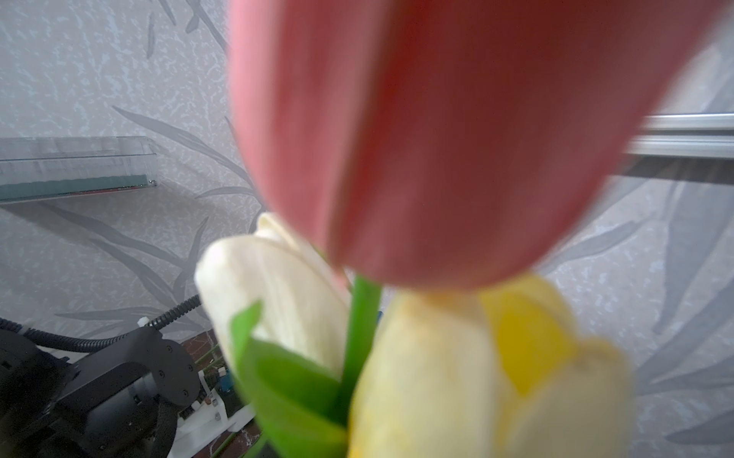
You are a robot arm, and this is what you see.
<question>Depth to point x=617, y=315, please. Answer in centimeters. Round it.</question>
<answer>29 cm</answer>
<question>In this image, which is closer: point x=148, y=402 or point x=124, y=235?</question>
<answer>Point x=148, y=402</answer>
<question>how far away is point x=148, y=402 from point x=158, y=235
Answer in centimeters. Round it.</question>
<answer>47 cm</answer>
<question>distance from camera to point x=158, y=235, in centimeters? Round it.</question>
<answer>56 cm</answer>
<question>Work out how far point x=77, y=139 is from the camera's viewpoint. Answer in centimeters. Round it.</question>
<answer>45 cm</answer>
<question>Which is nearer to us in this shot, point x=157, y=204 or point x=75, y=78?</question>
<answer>Point x=75, y=78</answer>
